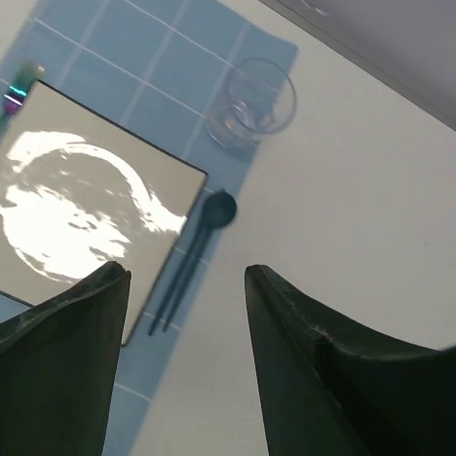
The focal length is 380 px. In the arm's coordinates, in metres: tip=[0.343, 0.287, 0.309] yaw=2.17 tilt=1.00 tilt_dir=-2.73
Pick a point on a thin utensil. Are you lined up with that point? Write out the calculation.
Thin utensil: pixel (219, 208)
Going straight down, the gripper lands at: (115, 262)
Error right in the picture: about 0.119 m
Error up in the picture: about 0.066 m
Picture right, in the arm's axes = (cos(yaw), sin(yaw)) = (cos(2.17), sin(2.17)) = (-0.564, 0.826)
Picture up, in the arm's axes = (-sin(yaw), cos(yaw)) = (-0.826, -0.564)
Move = error right * picture right + error up * picture up = 0.119 * (-0.564, 0.826) + 0.066 * (-0.826, -0.564) = (-0.122, 0.061) m
New position = tip + move = (0.343, 0.287) + (-0.122, 0.061) = (0.221, 0.348) m
Distance to move = sqrt((-0.122)^2 + 0.061^2) = 0.136 m
Lined up (within 0.02 m)? 0.136 >= 0.02, so no
